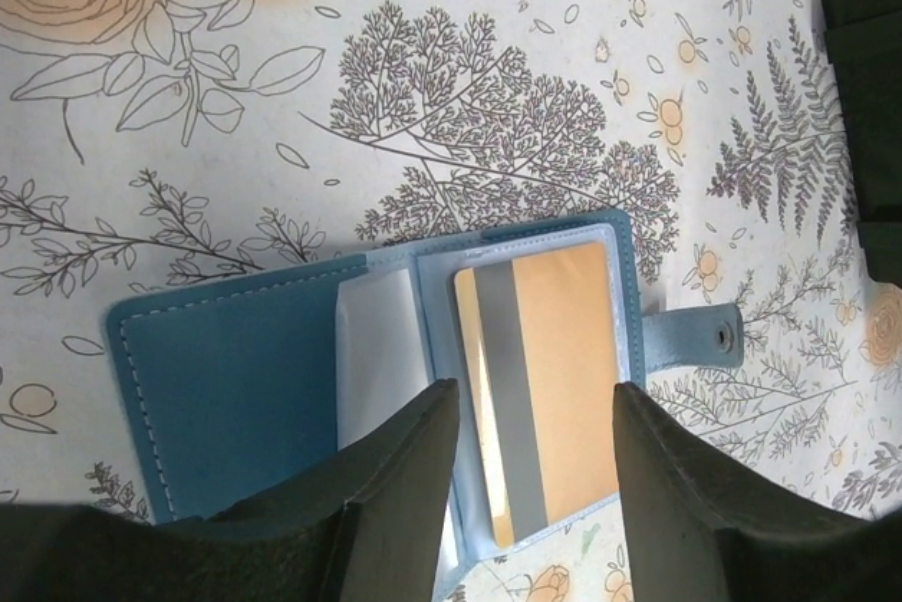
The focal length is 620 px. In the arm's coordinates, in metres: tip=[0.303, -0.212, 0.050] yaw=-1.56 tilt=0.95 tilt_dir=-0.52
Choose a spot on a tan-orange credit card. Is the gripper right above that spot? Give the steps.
Tan-orange credit card: pixel (536, 322)
Going straight down, the gripper lands at: (475, 371)
Offset right in the image ≈ 0.020 m
Offset up in the image ≈ 0.013 m
Image right, in the arm's axes = (cos(yaw), sin(yaw)) = (cos(-1.56), sin(-1.56)) = (0.011, -1.000)
Image up, in the arm's axes = (-sin(yaw), cos(yaw)) = (1.000, 0.011)
Move = offset right * image right + offset up * image up = 0.020 * (0.011, -1.000) + 0.013 * (1.000, 0.011) = (0.013, -0.020) m
Target = tip + move = (0.303, -0.212) + (0.013, -0.020) = (0.316, -0.232) m
Distance to move = sqrt(0.013^2 + (-0.020)^2) = 0.024 m
Lined up (within 0.02 m)? 0.024 >= 0.02, so no
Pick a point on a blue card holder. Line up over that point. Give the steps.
Blue card holder: pixel (223, 346)
Going straight down, the gripper lands at: (475, 371)
Offset right in the image ≈ -0.067 m
Offset up in the image ≈ 0.015 m
Image right, in the arm's axes = (cos(yaw), sin(yaw)) = (cos(-1.56), sin(-1.56)) = (0.011, -1.000)
Image up, in the arm's axes = (-sin(yaw), cos(yaw)) = (1.000, 0.011)
Move = offset right * image right + offset up * image up = -0.067 * (0.011, -1.000) + 0.015 * (1.000, 0.011) = (0.014, 0.067) m
Target = tip + move = (0.303, -0.212) + (0.014, 0.067) = (0.317, -0.145) m
Distance to move = sqrt(0.014^2 + 0.067^2) = 0.068 m
Lined up to begin with (within 0.02 m)? 0.068 >= 0.02, so no
